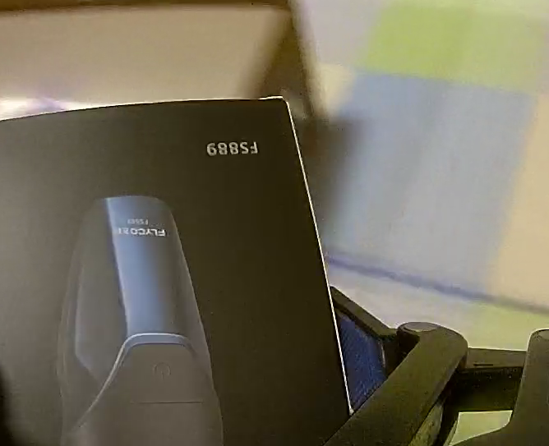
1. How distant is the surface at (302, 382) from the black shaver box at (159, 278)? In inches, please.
1.4 inches or so.
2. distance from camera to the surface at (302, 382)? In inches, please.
Approximately 4.7 inches.
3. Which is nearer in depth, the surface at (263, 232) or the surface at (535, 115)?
The surface at (263, 232) is closer to the camera.
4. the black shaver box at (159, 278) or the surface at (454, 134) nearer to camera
The closer one is the black shaver box at (159, 278).
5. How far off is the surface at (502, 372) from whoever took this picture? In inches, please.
Its depth is about 3.5 inches.
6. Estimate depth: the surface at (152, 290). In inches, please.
It's 4.9 inches away.
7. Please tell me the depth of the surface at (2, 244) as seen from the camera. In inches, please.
About 5.0 inches.
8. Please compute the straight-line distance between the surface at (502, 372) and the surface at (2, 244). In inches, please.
Best guess: 4.1 inches.
